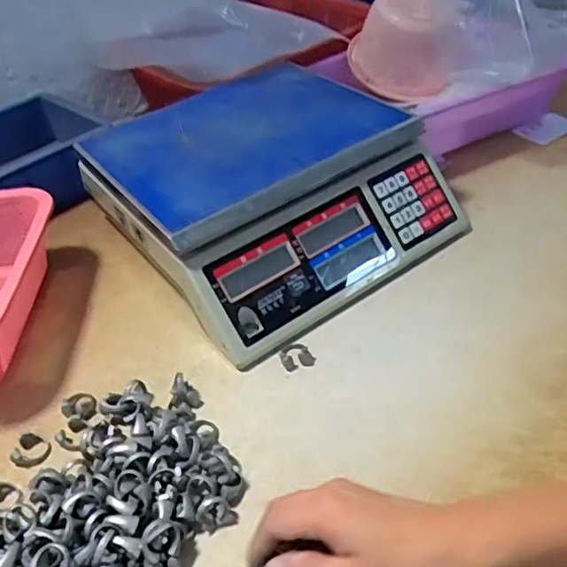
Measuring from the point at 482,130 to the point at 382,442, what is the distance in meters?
0.476

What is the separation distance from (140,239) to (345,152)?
206 millimetres

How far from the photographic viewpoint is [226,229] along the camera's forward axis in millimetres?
480

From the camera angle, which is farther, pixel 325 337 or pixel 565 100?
pixel 565 100

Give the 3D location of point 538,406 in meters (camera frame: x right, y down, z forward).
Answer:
(0.188, 0.090, 0.427)

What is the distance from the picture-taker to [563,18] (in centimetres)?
70.0

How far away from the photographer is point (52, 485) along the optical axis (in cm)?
39.7

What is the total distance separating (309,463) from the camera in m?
0.405

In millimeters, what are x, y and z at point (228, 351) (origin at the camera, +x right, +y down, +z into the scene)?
(-47, 57, 487)

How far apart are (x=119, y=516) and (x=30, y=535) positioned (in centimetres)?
5.4

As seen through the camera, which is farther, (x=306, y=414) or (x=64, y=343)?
(x=64, y=343)

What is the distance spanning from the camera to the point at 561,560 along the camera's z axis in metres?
0.305

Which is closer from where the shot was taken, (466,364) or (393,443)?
(393,443)

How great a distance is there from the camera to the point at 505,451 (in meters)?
0.403

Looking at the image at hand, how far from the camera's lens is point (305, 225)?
52.0cm

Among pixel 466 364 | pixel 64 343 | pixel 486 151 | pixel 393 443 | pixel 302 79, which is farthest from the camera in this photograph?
pixel 486 151

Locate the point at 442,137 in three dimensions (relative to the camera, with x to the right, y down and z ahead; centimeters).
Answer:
(20.1, -18.4, 73.1)

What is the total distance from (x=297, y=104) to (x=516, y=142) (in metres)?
0.323

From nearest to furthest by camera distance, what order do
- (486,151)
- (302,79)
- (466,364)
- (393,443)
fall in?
1. (393,443)
2. (466,364)
3. (302,79)
4. (486,151)

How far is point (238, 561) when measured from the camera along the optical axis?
36.5 cm

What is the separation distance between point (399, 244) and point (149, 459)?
0.984ft

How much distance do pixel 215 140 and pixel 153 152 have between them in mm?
62

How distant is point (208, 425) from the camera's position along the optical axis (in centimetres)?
44.2
